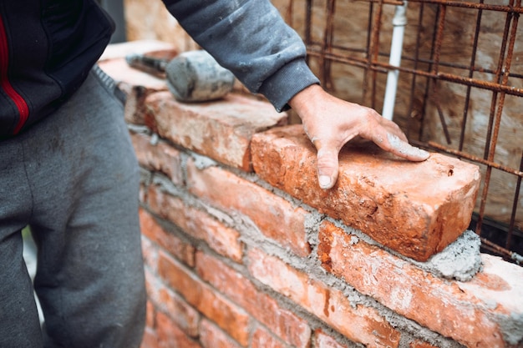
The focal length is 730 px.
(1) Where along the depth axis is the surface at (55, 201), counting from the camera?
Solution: 877 millimeters.
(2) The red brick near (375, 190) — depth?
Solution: 789 millimeters.
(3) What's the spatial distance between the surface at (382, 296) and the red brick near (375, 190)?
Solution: 124 millimeters.
